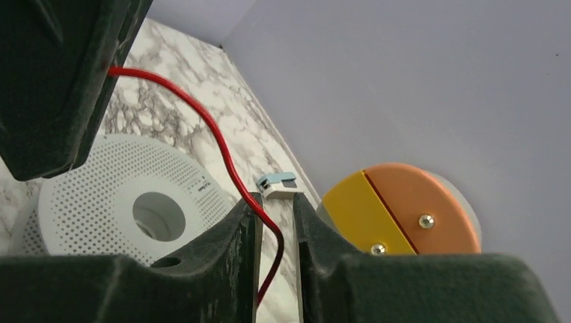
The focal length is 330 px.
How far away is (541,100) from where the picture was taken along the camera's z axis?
524mm

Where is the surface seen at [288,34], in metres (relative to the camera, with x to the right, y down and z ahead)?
(0.008, -0.311, 0.791)

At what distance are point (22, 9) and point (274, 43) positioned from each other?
2.564ft

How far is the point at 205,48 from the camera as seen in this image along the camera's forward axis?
30.94 inches

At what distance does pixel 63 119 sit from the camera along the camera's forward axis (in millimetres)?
83

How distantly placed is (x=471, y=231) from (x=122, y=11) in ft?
1.494

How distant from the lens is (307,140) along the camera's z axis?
0.763m

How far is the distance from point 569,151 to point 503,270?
63.8cm

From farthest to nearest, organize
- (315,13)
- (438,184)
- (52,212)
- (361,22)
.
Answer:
(315,13), (361,22), (438,184), (52,212)

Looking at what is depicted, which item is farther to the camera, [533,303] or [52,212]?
[52,212]

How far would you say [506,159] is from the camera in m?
0.553

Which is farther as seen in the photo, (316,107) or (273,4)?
(273,4)

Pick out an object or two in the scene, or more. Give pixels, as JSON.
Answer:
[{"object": "cable", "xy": [216, 137]}]

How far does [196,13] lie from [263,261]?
623 mm

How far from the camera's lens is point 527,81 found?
0.534 m

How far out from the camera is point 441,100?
60.7 cm

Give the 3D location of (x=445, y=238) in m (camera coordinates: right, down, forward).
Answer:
(0.212, 0.101, 0.427)

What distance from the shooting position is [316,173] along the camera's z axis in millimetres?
752
